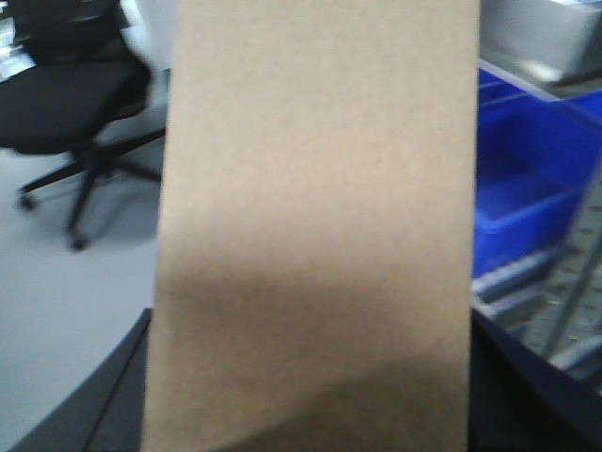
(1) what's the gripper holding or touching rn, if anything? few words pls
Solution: a plain brown box-like object
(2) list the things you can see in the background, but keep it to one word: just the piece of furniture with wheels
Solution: Chair
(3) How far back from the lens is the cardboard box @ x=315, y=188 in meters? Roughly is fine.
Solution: 0.08m
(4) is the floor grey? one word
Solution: Yes
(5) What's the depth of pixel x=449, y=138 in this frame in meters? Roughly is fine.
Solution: 0.08m
